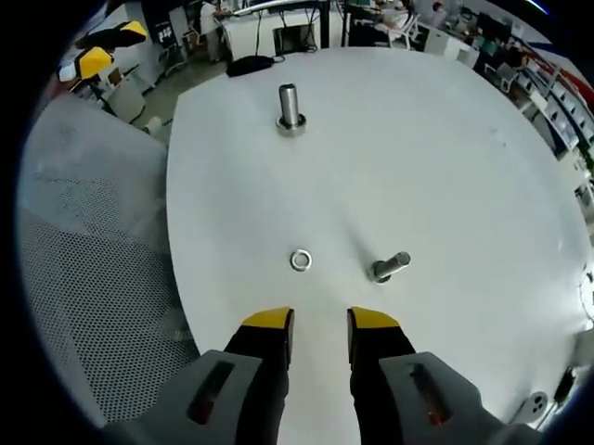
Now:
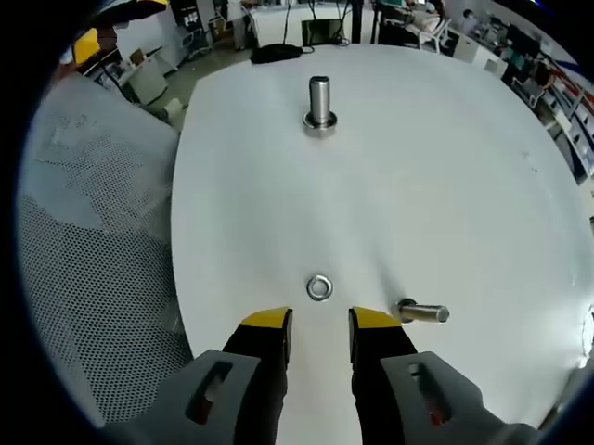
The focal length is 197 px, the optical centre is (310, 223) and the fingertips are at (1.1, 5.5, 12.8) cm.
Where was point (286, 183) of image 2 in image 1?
[265, 178]
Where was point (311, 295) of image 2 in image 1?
[294, 267]
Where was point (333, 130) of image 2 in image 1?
[303, 129]
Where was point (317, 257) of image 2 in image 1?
[297, 235]
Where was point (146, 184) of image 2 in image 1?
[139, 196]
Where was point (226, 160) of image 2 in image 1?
[213, 166]
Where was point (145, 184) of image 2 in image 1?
[138, 195]
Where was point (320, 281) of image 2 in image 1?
[301, 254]
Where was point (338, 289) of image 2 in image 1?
[317, 261]
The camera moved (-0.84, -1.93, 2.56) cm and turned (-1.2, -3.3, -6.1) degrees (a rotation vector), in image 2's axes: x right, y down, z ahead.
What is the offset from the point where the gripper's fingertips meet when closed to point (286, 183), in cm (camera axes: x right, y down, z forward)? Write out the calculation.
Match in image 1: (265, 178)
Lens distortion: small
Corrected for the turn = (265, 178) rotated by (1.2, 3.3, 6.1) degrees = (282, 170)
Disparity in y = 170 - 183 = -13 px
Pixels from centre = 170 - 223 = -53 px
Depth = (focal length × move down - pixels from centre × move ahead) / disparity = (197 × (-1.93) - (-53) × 2.56) / (-13) = (-380.21 - (-135.68)) / (-13) = -244.53 / (-13) = 18.8 cm
Right of the camera = (x - centre x) × depth / focal length = (286 - 310) × 18.8 / 197 = -2.3 cm
Down from the camera = (y - centre y) × depth / focal length = (183 - 223) × 18.8 / 197 = -3.8 cm
Offset = (right, down, depth) - fingertips = (-2.3, -3.8, 18.8) - (1.1, 5.5, 12.8) = (-3.4, -9.3, 6.0) cm
If I closed now, would that point be between the fingertips? no
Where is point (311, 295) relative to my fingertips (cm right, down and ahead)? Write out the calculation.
Match in image 1: (294, 267)
Lens distortion: small
Corrected for the turn = (294, 267) rotated by (1.2, 3.3, 6.1) degrees = (301, 261)
Disparity in y = 261 - 295 = -34 px
Pixels from centre = 261 - 223 = 38 px
Depth = (focal length × move down - pixels from centre × move ahead) / disparity = (197 × (-1.93) - 38 × 2.56) / (-34) = (-380.21 - 97.28) / (-34) = -477.49 / (-34) = 14.0 cm
Right of the camera ≈ 0.1 cm
Down from the camera ≈ 5.4 cm
Offset = (right, down, depth) - fingertips = (0.1, 5.4, 14.0) - (1.1, 5.5, 12.8) = (-1.0, -0.1, 1.2) cm
If I closed now, would that point be between the fingertips? maybe
